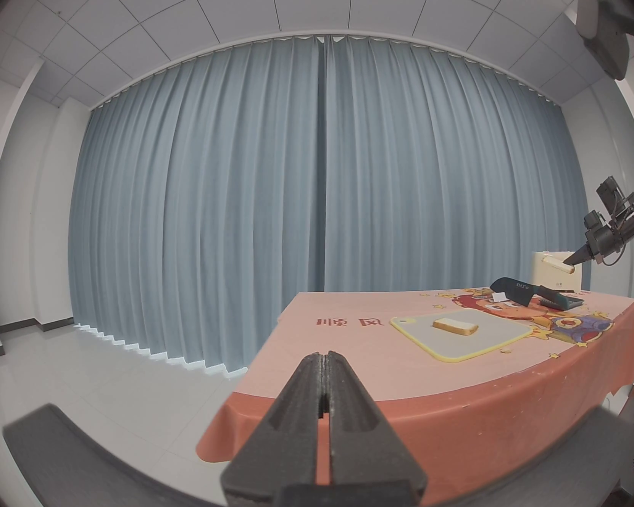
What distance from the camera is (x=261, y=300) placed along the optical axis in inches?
48.95

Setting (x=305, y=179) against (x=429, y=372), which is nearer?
(x=429, y=372)

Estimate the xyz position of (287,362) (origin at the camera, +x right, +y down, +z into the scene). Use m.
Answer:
(-0.041, 0.151, 0.252)

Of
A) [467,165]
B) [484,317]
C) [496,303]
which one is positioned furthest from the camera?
[467,165]

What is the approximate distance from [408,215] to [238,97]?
4.942 ft

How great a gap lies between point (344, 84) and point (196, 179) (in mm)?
1297

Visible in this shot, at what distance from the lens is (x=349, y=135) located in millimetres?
1191

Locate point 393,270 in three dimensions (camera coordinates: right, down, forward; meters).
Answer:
(0.477, 0.107, 1.196)

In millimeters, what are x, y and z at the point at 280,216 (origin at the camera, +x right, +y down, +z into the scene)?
(-221, -226, 1194)

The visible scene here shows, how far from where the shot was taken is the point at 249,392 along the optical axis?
18.2 centimetres

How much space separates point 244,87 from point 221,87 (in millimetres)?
207

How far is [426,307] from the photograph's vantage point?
49.5cm

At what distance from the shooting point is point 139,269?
4.077 ft

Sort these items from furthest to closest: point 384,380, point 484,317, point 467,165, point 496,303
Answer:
1. point 467,165
2. point 496,303
3. point 484,317
4. point 384,380

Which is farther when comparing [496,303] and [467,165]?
[467,165]

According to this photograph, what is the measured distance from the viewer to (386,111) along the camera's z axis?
1171mm

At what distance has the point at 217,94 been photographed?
1.210 meters

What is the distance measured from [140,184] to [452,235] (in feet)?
7.861

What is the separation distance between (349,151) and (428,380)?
1296 mm

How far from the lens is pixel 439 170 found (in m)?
1.153

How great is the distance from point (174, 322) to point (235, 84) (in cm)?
193.5

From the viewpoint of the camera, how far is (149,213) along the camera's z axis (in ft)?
4.118

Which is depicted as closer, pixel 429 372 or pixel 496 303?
pixel 429 372
